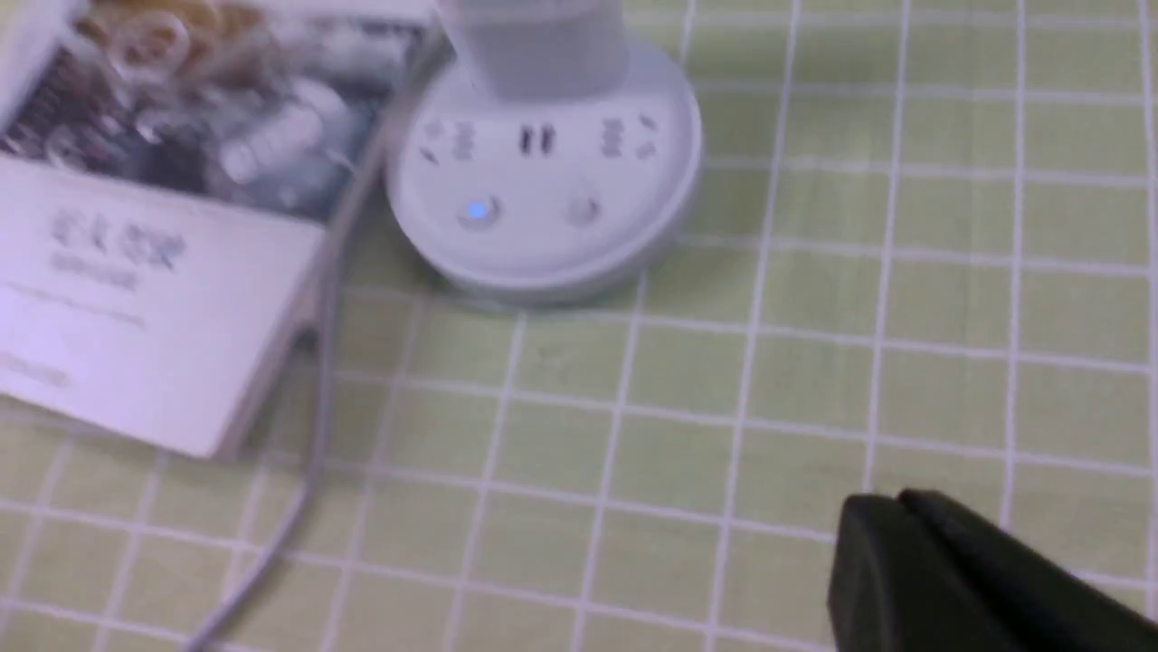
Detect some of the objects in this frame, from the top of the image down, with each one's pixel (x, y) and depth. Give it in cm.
1. white cardboard box: [179, 179], 35.8 cm
2. white round button device: [517, 202], 33.5 cm

